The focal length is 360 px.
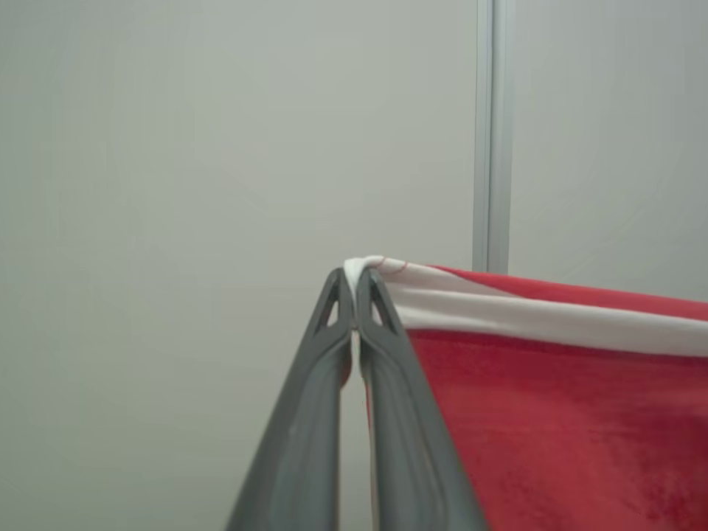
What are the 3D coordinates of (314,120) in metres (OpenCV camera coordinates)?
(-0.057, -0.209, 0.518)

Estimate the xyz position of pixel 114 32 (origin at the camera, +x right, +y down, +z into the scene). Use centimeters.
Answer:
(-31.7, -31.0, 46.2)

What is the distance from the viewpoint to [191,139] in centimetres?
49.4

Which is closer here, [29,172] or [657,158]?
[29,172]

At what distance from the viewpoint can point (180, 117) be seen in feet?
1.605

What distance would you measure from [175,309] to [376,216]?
0.315 metres

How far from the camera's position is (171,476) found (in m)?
0.518

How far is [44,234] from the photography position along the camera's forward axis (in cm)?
47.2

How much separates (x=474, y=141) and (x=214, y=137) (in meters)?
0.368

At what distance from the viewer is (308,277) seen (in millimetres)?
538

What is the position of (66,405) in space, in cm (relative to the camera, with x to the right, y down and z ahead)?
(-39.1, 19.0, 48.9)

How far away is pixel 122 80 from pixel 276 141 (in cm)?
21.4

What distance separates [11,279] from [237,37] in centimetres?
44.1

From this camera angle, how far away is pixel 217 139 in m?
0.500

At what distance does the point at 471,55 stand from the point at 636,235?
370 millimetres

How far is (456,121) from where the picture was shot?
1.673 feet

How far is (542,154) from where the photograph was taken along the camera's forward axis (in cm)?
51.0

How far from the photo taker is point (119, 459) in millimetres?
505

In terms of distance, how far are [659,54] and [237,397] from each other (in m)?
0.808
